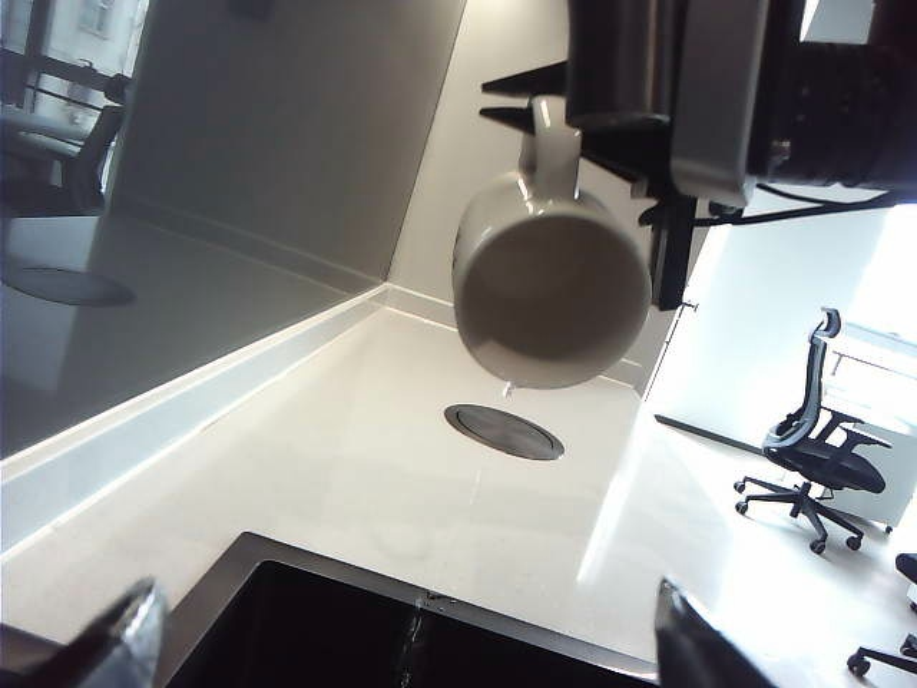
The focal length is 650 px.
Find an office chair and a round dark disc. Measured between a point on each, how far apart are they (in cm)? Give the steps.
Office chair: at (810, 450), depth: about 309.0 cm
Round dark disc: at (502, 430), depth: about 85.4 cm
Offset in the image plane: about 160.9 cm
Depth offset = 309.0 - 85.4 = 223.6 cm
Straight-line distance = sqrt(offset in the image plane^2 + depth offset^2) = sqrt(160.9^2 + 223.6^2) = 275.5 cm
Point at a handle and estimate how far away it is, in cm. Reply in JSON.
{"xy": [552, 134], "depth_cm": 27.8}
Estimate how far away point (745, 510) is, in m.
3.21
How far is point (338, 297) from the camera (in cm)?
102.5
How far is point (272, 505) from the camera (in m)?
0.53
